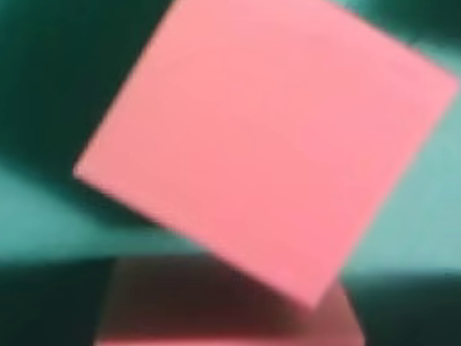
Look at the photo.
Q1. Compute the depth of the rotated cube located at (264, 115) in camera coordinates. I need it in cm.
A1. 9.5 cm

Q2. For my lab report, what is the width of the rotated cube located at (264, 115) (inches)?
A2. 1.2 in

